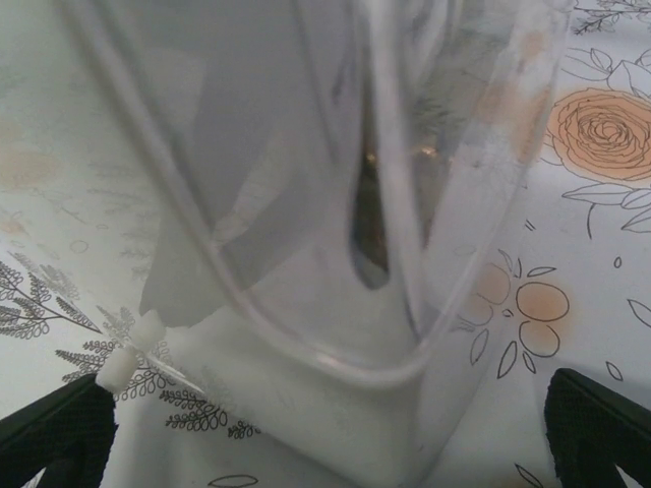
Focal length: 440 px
For this image, determine the depth of point column 74, row 443.
A: 18 cm
B: 8 cm
B: 8 cm
Estimate the camera's range to point column 557, row 267.
A: 11 cm
B: 18 cm
A: 11 cm
What is the depth value of point column 432, row 247?
A: 23 cm
B: 12 cm
B: 12 cm
Which has the larger distance to the camera, point column 587, row 173 or point column 335, row 379?
A: point column 587, row 173
B: point column 335, row 379
A: point column 587, row 173
